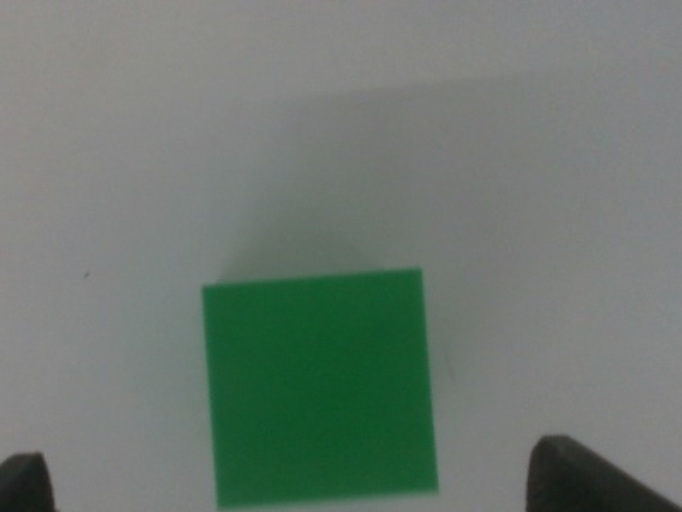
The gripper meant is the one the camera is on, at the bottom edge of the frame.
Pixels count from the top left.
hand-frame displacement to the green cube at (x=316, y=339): 0.6 centimetres to the right, 0.5 centimetres up, 5.6 centimetres forward
